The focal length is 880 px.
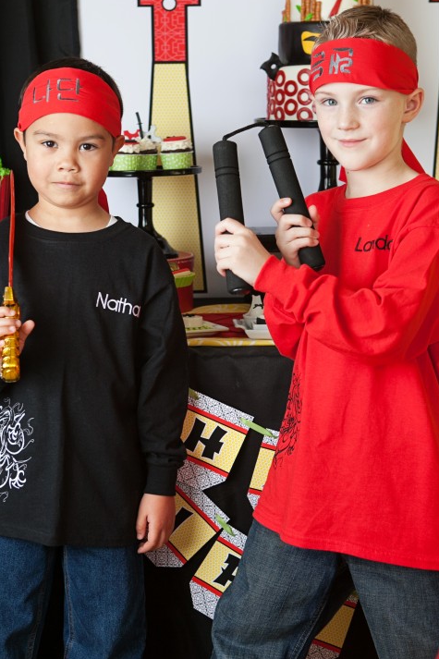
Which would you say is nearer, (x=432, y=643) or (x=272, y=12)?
(x=432, y=643)

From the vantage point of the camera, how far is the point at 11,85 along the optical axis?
2.21 metres

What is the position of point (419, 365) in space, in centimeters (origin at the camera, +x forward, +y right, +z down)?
(129, 29, 5)

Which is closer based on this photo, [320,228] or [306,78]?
[320,228]

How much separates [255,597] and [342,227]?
1.90ft

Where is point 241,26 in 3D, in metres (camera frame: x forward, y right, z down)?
(2.26, 0.06, -0.79)

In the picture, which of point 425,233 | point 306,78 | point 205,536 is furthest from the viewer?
point 306,78

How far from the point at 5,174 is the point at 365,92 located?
3.45ft

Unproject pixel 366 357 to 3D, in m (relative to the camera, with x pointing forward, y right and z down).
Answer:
(1.22, 0.20, 0.04)

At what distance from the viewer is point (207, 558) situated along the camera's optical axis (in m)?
1.70

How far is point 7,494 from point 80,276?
1.18ft

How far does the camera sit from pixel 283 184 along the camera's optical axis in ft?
4.26

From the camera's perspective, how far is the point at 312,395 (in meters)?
1.32

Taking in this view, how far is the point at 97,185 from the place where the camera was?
4.54 ft

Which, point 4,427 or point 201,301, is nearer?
point 4,427

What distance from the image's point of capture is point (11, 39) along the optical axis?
2.19 metres

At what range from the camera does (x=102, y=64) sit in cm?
225

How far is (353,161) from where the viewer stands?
4.23 ft

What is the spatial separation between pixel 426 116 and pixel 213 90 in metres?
0.57

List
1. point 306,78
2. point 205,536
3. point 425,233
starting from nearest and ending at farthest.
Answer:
point 425,233 < point 205,536 < point 306,78

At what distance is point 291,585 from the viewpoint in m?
1.35

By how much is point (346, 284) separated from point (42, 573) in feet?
2.20

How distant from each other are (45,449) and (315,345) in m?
0.45
